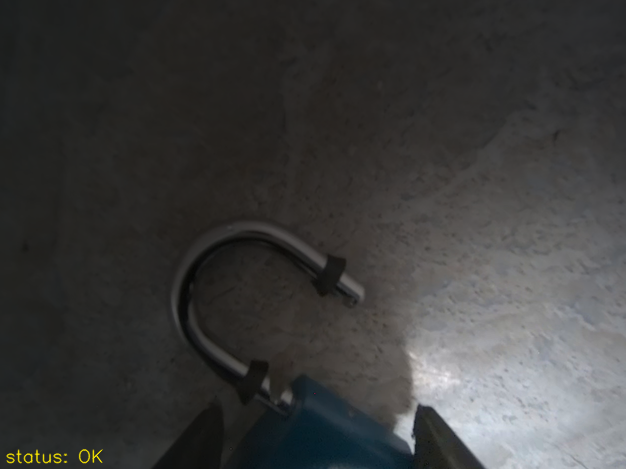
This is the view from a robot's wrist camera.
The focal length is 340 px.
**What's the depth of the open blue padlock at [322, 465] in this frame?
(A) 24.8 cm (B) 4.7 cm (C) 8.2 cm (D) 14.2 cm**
C

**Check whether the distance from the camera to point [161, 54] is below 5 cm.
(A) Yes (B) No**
B

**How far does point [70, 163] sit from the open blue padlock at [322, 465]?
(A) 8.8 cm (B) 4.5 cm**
A

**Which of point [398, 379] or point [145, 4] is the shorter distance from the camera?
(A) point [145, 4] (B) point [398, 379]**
A

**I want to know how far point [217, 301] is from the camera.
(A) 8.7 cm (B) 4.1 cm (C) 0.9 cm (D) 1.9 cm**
A

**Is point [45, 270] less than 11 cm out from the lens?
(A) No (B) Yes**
B

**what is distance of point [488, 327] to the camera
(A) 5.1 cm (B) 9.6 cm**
B

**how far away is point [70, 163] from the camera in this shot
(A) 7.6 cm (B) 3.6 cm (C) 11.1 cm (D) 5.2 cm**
A

